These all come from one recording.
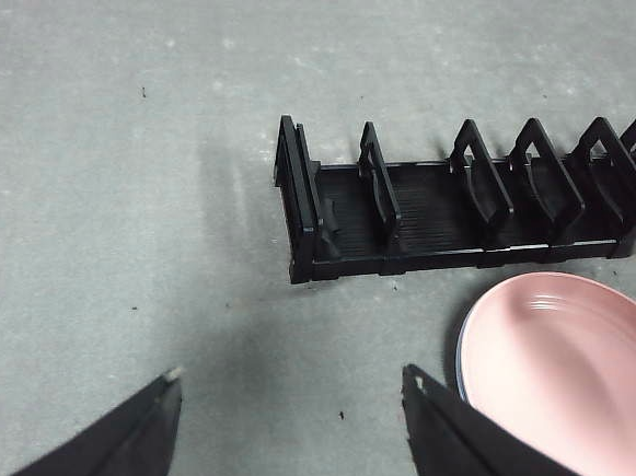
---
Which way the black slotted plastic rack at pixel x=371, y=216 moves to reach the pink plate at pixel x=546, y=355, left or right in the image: right.
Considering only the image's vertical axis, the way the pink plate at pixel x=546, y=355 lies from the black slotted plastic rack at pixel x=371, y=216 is down.
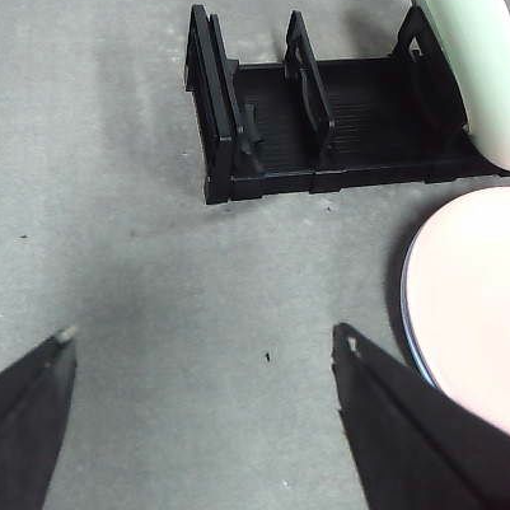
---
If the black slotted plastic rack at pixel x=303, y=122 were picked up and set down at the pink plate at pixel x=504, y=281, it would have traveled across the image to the right.
